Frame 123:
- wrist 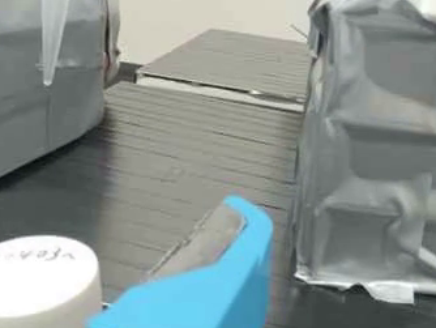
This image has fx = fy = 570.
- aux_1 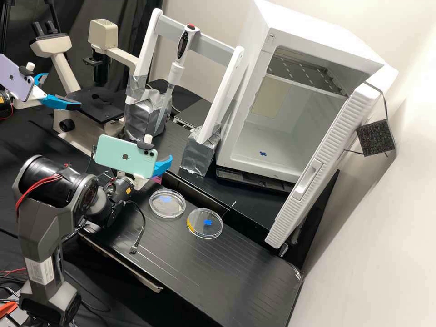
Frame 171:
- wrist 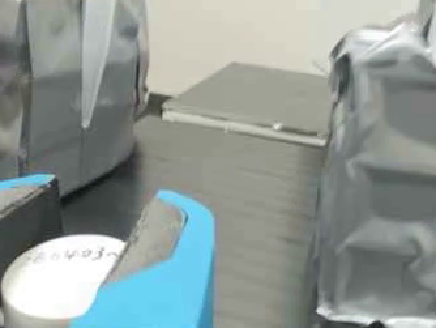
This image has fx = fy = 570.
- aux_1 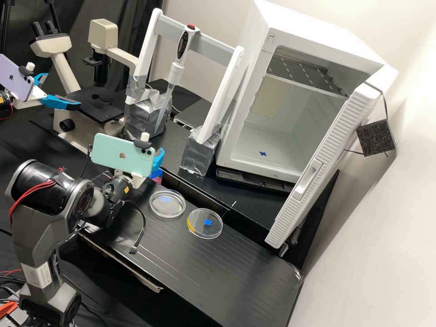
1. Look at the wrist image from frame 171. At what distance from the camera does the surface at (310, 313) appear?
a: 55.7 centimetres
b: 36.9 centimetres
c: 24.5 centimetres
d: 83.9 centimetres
c
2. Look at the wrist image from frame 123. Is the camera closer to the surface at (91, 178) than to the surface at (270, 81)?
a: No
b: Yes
b
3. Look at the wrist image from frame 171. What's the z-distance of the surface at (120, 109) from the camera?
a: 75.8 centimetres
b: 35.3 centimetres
b
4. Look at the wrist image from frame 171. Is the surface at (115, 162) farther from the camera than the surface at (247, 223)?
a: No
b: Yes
b
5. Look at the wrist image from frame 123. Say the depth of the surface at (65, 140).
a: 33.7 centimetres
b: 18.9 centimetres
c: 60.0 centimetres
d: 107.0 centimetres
a
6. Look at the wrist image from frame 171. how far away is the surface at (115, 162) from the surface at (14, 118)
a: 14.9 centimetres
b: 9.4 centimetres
b
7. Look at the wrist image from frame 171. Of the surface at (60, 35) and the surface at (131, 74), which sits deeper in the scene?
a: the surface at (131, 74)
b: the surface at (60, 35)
a
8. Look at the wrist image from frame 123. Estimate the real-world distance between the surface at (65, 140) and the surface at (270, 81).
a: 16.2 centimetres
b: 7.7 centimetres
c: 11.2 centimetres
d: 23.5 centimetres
d
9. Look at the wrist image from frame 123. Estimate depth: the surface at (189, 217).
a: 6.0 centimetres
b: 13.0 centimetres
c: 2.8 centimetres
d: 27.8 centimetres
d
